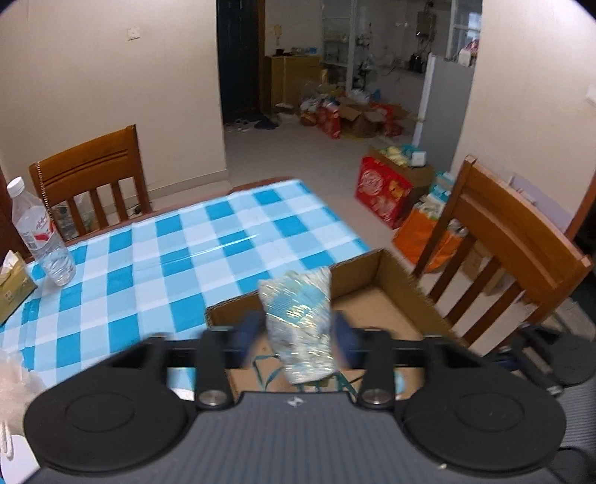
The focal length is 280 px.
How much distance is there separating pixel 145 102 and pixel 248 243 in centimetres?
169.2

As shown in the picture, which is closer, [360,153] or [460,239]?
[460,239]

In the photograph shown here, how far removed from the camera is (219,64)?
3001 mm

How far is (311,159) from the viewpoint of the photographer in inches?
98.17

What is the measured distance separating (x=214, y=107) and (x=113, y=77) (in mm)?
797

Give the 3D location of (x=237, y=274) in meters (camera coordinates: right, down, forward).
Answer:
(-0.094, 0.039, 0.440)

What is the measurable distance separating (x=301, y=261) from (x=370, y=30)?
4.645 metres

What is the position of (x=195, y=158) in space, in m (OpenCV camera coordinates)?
(-0.765, -0.703, 1.957)

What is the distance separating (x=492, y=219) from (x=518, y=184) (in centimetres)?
104.7

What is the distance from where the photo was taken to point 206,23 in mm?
1327

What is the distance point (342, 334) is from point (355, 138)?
3186 mm

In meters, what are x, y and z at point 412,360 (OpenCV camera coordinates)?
(0.043, 0.041, 0.091)

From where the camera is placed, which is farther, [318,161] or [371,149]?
[318,161]

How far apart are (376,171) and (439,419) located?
6.006 feet

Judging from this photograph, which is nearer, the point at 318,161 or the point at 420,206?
the point at 420,206

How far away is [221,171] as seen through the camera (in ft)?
7.002

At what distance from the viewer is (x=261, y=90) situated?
3.416 meters

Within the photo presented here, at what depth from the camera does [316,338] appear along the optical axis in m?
0.128

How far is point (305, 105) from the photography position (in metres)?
3.346

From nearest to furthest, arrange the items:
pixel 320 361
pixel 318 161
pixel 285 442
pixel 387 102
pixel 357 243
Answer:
pixel 285 442, pixel 320 361, pixel 357 243, pixel 318 161, pixel 387 102

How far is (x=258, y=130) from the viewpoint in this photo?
309.1 centimetres

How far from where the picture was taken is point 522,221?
446mm

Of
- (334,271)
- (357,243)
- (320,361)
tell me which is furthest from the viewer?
(357,243)
